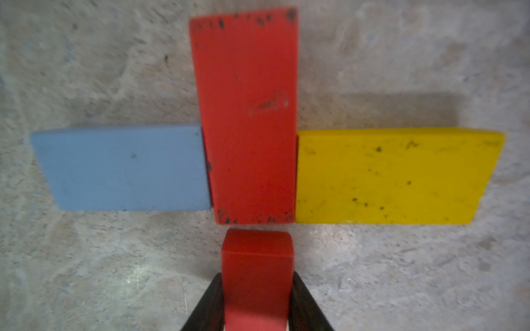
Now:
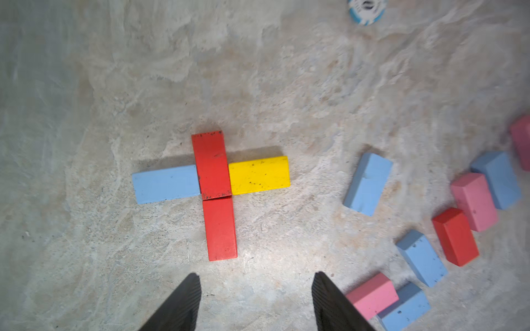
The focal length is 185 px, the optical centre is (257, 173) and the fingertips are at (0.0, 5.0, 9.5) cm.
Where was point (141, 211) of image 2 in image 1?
[89, 215]
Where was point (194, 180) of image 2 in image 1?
[199, 172]
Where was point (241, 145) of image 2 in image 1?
[340, 81]
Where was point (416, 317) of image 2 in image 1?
out of view
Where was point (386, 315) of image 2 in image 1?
out of view
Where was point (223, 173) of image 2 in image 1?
[278, 164]
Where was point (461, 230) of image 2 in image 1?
out of view
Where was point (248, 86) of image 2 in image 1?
out of view
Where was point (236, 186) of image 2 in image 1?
[311, 204]
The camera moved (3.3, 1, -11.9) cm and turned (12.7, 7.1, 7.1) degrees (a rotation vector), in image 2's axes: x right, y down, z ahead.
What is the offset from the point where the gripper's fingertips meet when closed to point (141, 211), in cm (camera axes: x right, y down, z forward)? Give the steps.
Match in image 1: (89, 215)
Lens distortion: small
Without the rotation = (89, 215) rotated by (-12.7, -7.1, -7.1) degrees = (31, 300)
Shift in x = 31 - 141 = -110 px
Pixels from centre = 31 - 257 = -226 px
Depth = (focal length × move right - pixels from centre × move ahead) / shift = (185 × 3.3 - (-226) × (-11.9)) / (-110) = (610.5 - 2689.4) / (-110) = -2078.9 / (-110) = 18.9 cm
Right of the camera ≈ -11.8 cm
Down from the camera ≈ 3.7 cm
From the fingertips = (right, down, depth) - fingertips = (-11.8, 3.7, 18.9) - (0.0, 5.0, 9.5) = (-11.8, -1.3, 9.4) cm
Would the fingertips close on that exact spot? no
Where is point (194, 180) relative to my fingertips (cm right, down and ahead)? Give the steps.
Match in image 1: (199, 172)
Lens distortion: small
Without the rotation = (199, 172) rotated by (-12.7, -7.1, -7.1) degrees = (174, 224)
Shift in y = 224 - 180 = 44 px
Pixels from centre = 224 - 173 = 51 px
Depth = (focal length × move down - pixels from centre × move ahead) / shift = (185 × 1 - 51 × (-11.9)) / 44 = (185 - (-606.9)) / 44 = 791.9 / 44 = 18.0 cm
Right of the camera = (x - centre x) × depth / focal length = (194 - 257) × 18.0 / 185 = -6.1 cm
Down from the camera = (y - centre y) × depth / focal length = (180 - 173) × 18.0 / 185 = 0.7 cm
From the fingertips = (right, down, depth) - fingertips = (-6.1, 0.7, 18.0) - (0.0, 5.0, 9.5) = (-6.1, -4.3, 8.5) cm
Would the fingertips close on that exact spot? no
